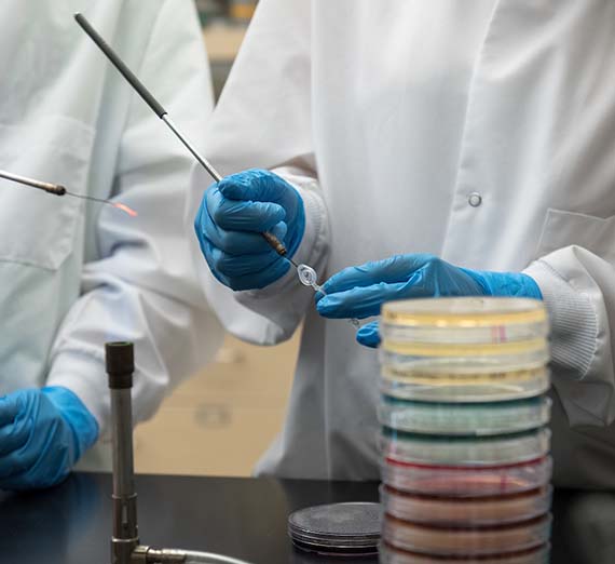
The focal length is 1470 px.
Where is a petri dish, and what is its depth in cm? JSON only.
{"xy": [464, 415], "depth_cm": 81.7}
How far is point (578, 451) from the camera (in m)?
1.247
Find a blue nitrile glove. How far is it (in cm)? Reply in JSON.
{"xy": [407, 285], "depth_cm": 107.0}
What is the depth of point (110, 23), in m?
1.436
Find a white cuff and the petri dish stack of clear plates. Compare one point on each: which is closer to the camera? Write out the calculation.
White cuff: at (566, 321), depth: about 114.2 cm
Petri dish stack of clear plates: at (465, 431), depth: about 81.7 cm
Compare the depths: 81.7 < 114.2
Closer to the camera: petri dish stack of clear plates
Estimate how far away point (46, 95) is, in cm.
141.3
